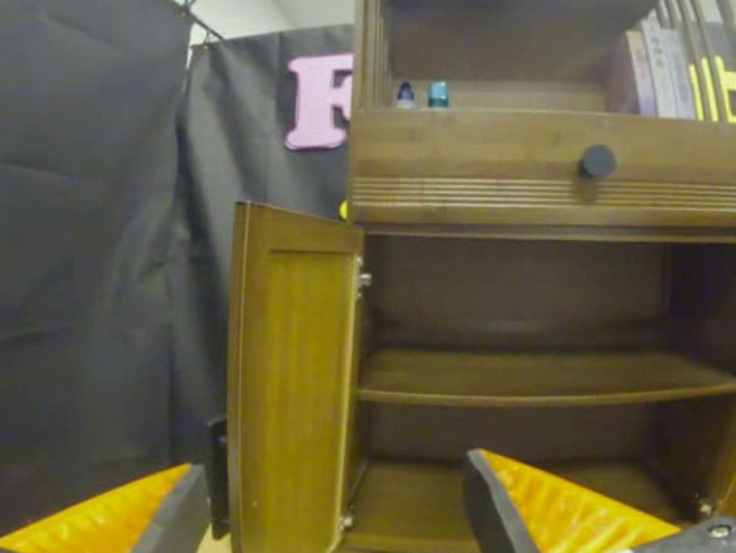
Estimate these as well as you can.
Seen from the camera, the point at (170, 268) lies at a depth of 1.4 m.
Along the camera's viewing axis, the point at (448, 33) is 0.8 m out.
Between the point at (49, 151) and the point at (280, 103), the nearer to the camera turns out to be the point at (49, 151).
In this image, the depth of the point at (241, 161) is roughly 1.5 m.
